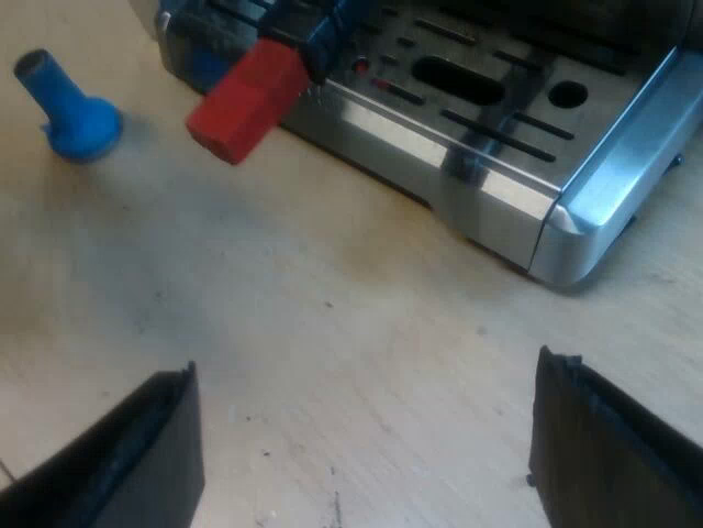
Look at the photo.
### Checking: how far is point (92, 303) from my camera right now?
approx. 0.414m

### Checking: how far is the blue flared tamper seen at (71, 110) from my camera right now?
approx. 0.439m

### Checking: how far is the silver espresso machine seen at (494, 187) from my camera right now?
approx. 0.329m

